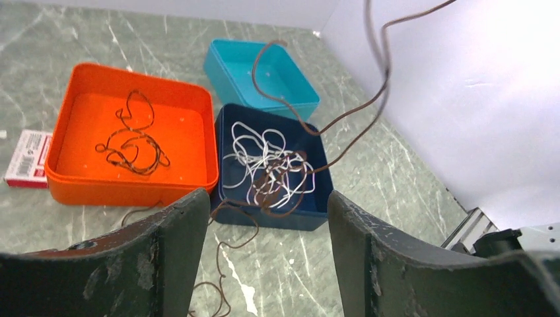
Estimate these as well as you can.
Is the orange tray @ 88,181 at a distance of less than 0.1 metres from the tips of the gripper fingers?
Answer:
No.
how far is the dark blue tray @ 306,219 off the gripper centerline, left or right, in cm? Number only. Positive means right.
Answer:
4.4
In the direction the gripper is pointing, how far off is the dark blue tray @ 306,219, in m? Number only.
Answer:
0.115
